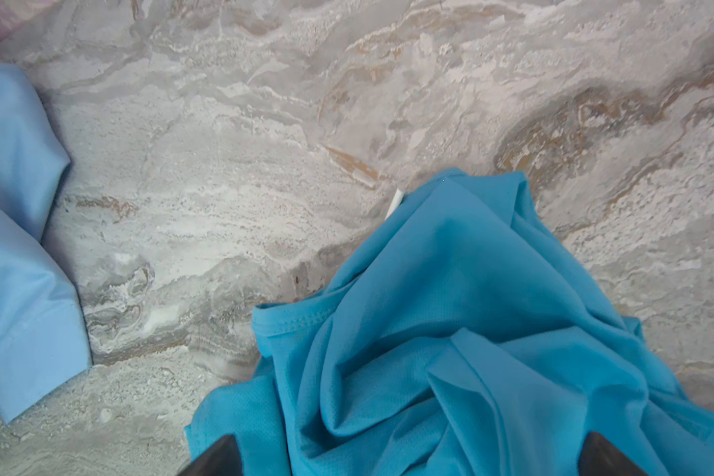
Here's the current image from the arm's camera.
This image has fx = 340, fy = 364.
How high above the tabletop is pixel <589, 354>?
5.7 cm
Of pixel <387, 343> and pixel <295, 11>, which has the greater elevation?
pixel <387, 343>
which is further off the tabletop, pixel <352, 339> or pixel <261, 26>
pixel <352, 339>
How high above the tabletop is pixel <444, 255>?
5.8 cm
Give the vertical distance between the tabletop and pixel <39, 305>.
1.6 cm
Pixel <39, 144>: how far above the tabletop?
2.0 cm
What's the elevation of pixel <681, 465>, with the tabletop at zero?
6.1 cm
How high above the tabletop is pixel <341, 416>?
6.5 cm
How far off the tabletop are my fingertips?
12.2 cm
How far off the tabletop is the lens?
22.0 cm
